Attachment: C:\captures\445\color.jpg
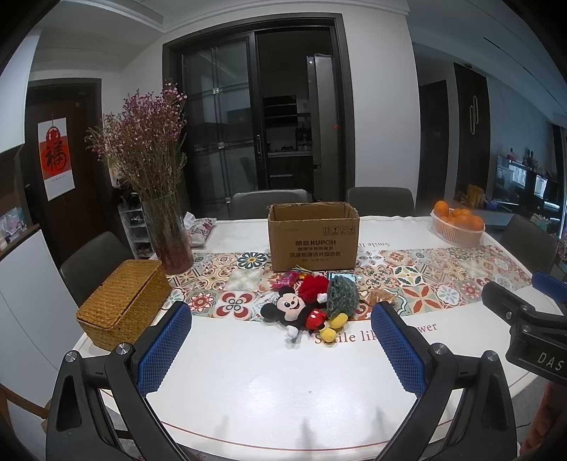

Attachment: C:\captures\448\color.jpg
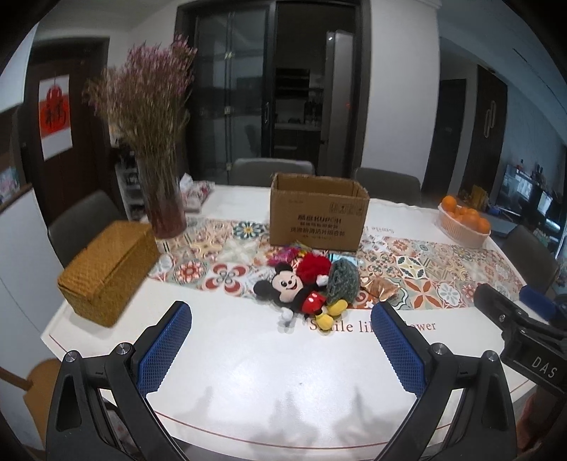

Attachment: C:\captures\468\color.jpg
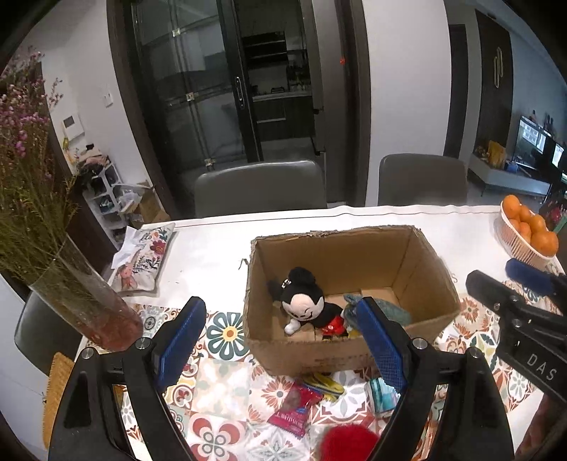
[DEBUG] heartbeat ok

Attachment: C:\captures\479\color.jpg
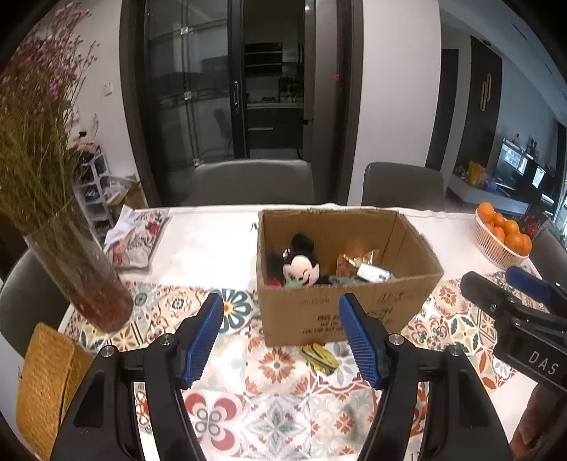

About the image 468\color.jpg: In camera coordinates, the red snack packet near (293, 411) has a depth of 8.7 inches.
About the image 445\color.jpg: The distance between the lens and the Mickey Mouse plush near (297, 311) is 16.2 inches.
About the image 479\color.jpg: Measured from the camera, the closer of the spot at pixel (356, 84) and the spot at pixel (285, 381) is the spot at pixel (285, 381).
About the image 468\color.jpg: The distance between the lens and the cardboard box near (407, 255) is 11.5 inches.
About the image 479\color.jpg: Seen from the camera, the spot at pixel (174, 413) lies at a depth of 1.7 inches.
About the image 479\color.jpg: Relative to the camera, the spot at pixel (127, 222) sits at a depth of 17.9 inches.
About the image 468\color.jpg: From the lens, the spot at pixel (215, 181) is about 22.6 inches away.
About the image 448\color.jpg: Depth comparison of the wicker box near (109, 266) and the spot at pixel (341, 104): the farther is the spot at pixel (341, 104).
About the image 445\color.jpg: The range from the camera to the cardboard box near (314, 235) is 21.1 inches.
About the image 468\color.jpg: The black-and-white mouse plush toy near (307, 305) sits 11.0 inches from the camera.
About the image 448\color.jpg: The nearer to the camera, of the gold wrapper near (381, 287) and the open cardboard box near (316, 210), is the gold wrapper.
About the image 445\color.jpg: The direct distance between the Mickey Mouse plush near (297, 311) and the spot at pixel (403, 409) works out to 10.9 inches.
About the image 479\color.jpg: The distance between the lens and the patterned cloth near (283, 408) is 9.1 inches.
